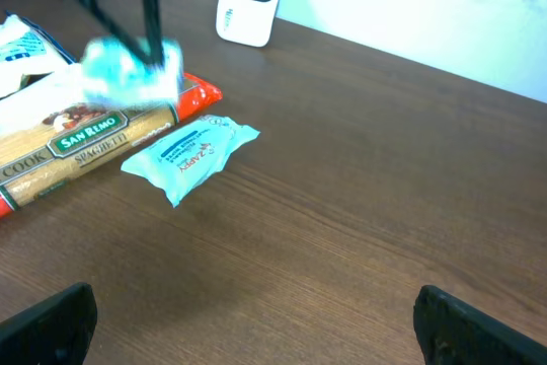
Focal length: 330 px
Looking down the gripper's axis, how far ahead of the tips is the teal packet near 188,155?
23.4 centimetres from the fingertips.

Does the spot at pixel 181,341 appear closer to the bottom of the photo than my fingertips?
Yes.

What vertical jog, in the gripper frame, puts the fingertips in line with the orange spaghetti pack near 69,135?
The up/down move of the end effector in its own frame that lines it up with the orange spaghetti pack near 69,135 is 2.2 centimetres down.

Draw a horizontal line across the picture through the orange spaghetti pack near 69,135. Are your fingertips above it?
No.

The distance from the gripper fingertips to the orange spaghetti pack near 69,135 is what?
30.4 centimetres from the fingertips.

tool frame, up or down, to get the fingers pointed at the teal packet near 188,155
In gripper coordinates, pointing straight at the teal packet near 188,155 requires the gripper to move down.

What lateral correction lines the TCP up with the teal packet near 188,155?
For the teal packet near 188,155: 6.6 centimetres to the left.

